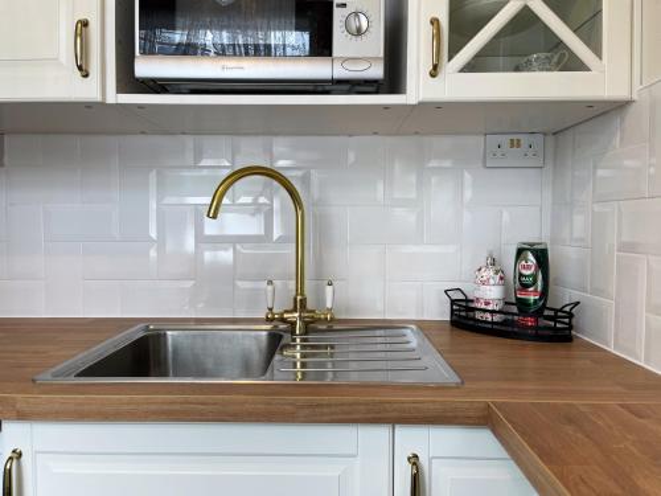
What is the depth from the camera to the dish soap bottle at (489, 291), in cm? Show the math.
Opposite edges: (490, 254), (488, 321)
Real size across the view: about 17.4 cm
Apparent size = sqrt((490 - 488)^2 + (321 - 254)^2) = 67 px
Focal length: about 490 px
Distance from the camera = focal length * real size / apparent size = 490 * 17.4 / 67 = 127.3 cm
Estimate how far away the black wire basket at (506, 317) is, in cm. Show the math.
Opposite edges: (449, 308), (573, 323)
Real size across the view: about 30.8 cm
Apparent size = sqrt((573 - 449)^2 + (323 - 308)^2) = 125 px
Distance from the camera = focal length * real size / apparent size = 490 * 30.8 / 125 = 120.7 cm
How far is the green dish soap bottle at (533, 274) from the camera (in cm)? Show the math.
Opposite edges: (531, 241), (531, 315)
Real size across the view: about 18.4 cm
Apparent size = 315 - 241 = 74 px
Distance from the camera = focal length * real size / apparent size = 490 * 18.4 / 74 = 121.8 cm
